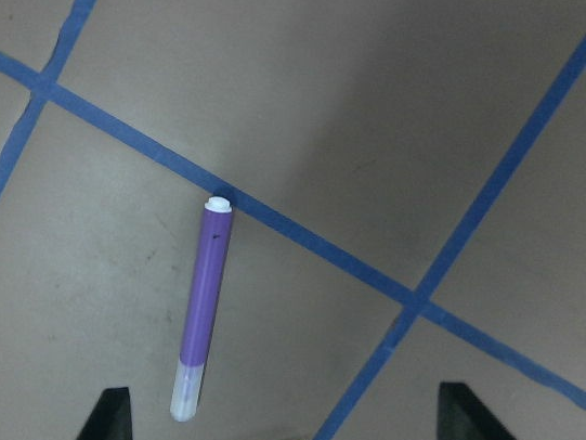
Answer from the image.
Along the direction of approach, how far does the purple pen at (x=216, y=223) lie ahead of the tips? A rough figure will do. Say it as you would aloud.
twelve centimetres
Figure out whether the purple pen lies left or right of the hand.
left
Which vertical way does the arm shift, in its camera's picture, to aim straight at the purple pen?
up
